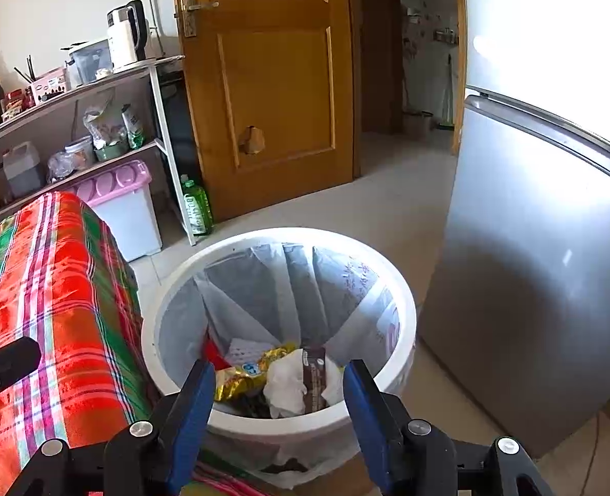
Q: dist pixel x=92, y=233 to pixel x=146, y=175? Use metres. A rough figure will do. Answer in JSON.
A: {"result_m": 0.72}
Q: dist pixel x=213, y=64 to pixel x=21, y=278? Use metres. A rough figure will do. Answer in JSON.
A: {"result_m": 1.06}
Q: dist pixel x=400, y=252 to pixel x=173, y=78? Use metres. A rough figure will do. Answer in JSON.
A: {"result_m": 1.22}
